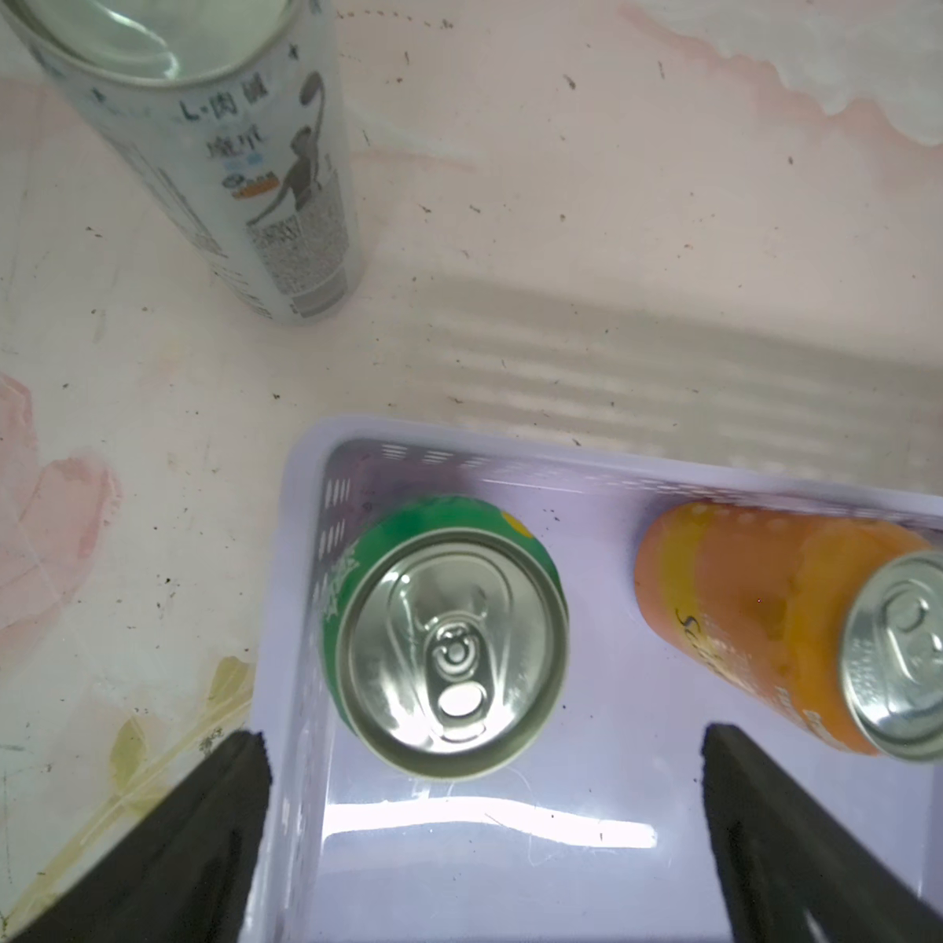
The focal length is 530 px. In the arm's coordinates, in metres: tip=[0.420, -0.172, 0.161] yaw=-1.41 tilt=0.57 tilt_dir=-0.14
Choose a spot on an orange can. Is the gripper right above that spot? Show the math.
Orange can: pixel (747, 577)
Going straight down, the gripper lands at: (461, 698)
Gap right in the picture ≈ 0.098 m
Gap up in the picture ≈ 0.019 m
Picture right, in the arm's axes = (cos(yaw), sin(yaw)) = (cos(-1.41), sin(-1.41)) = (0.160, -0.987)
Picture up, in the arm's axes = (-sin(yaw), cos(yaw)) = (0.987, 0.160)
Move = gap right * picture right + gap up * picture up = 0.098 * (0.160, -0.987) + 0.019 * (0.987, 0.160) = (0.034, -0.094) m
Goal = tip + move = (0.420, -0.172) + (0.034, -0.094) = (0.454, -0.266) m
Length of the move = sqrt(0.034^2 + (-0.094)^2) = 0.100 m
Lined up (within 0.02 m)? 0.100 >= 0.02, so no
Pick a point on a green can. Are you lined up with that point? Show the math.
Green can: pixel (443, 617)
Going straight down, the gripper lands at: (461, 698)
Gap right in the picture ≈ -0.004 m
Gap up in the picture ≈ 0.018 m
Picture right, in the arm's axes = (cos(yaw), sin(yaw)) = (cos(-1.41), sin(-1.41)) = (0.160, -0.987)
Picture up, in the arm's axes = (-sin(yaw), cos(yaw)) = (0.987, 0.160)
Move = gap right * picture right + gap up * picture up = -0.004 * (0.160, -0.987) + 0.018 * (0.987, 0.160) = (0.017, 0.007) m
Goal = tip + move = (0.420, -0.172) + (0.017, 0.007) = (0.437, -0.165) m
Length of the move = sqrt(0.017^2 + 0.007^2) = 0.018 m
Lined up (within 0.02 m)? 0.018 < 0.02, so yes
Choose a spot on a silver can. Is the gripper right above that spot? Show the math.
Silver can: pixel (926, 650)
Going straight down, the gripper lands at: (461, 698)
Gap right in the picture ≈ 0.129 m
Gap up in the picture ≈ 0.004 m
Picture right, in the arm's axes = (cos(yaw), sin(yaw)) = (cos(-1.41), sin(-1.41)) = (0.160, -0.987)
Picture up, in the arm's axes = (-sin(yaw), cos(yaw)) = (0.987, 0.160)
Move = gap right * picture right + gap up * picture up = 0.129 * (0.160, -0.987) + 0.004 * (0.987, 0.160) = (0.025, -0.127) m
Goal = tip + move = (0.420, -0.172) + (0.025, -0.127) = (0.445, -0.299) m
Length of the move = sqrt(0.025^2 + (-0.127)^2) = 0.129 m
Lined up (within 0.02 m)? 0.129 >= 0.02, so no
